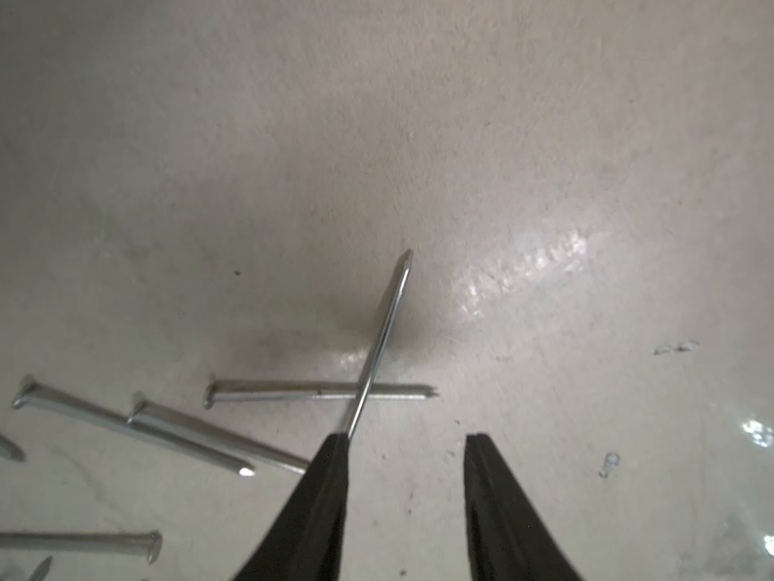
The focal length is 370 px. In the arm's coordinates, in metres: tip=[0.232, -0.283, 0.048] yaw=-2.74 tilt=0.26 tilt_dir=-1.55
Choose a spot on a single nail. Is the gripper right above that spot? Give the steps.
Single nail: pixel (383, 335)
Where the gripper would land: (407, 387)
Error right in the picture ≈ -0.007 m
Error up in the picture ≈ 0.018 m
Picture right, in the arm's axes = (cos(yaw), sin(yaw)) = (cos(-2.74), sin(-2.74)) = (-0.920, -0.391)
Picture up, in the arm's axes = (-sin(yaw), cos(yaw)) = (0.391, -0.920)
Move = error right × picture right + error up × picture up = -0.007 × (-0.920, -0.391) + 0.018 × (0.391, -0.920) = (0.013, -0.014) m
Target = tip + move = (0.232, -0.283) + (0.013, -0.014) = (0.245, -0.297) m
Length of the move = √(0.013² + (-0.014)²) = 0.019 m
Lined up (within 0.02 m)? 0.019 < 0.02, so yes
